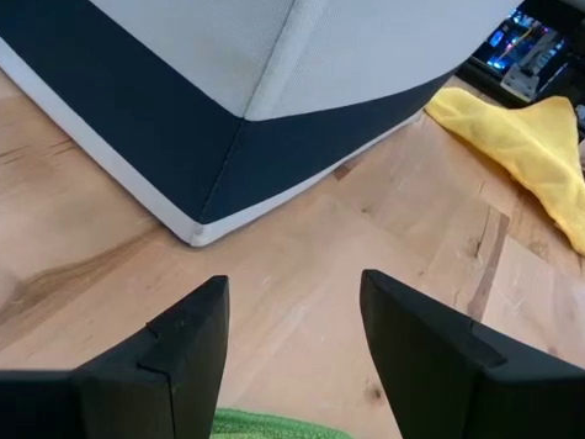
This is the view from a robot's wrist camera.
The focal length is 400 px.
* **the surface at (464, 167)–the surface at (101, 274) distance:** 14.5 inches
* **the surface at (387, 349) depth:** 3.5 inches
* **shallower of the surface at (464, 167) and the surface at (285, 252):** the surface at (285, 252)
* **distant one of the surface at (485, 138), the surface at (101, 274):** the surface at (485, 138)
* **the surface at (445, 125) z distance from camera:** 18.4 inches
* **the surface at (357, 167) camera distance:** 13.2 inches
